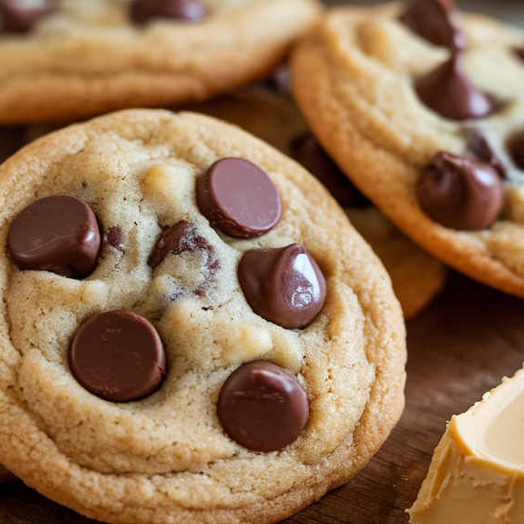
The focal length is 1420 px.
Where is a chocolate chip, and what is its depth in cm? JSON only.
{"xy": [118, 356], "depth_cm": 21.0}
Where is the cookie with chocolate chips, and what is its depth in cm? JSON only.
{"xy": [170, 327], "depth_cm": 21.5}
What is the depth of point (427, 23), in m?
0.272
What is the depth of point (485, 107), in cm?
25.6
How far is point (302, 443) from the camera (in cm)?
21.6
